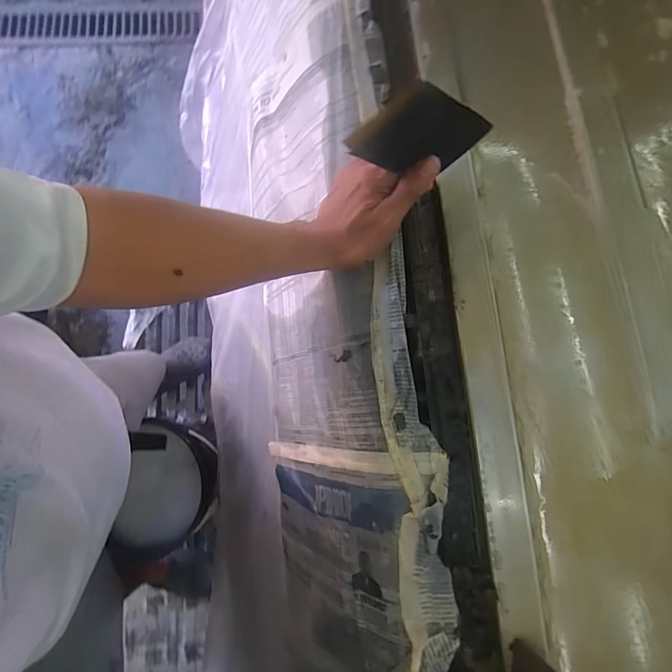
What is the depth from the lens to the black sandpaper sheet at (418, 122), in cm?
29.9
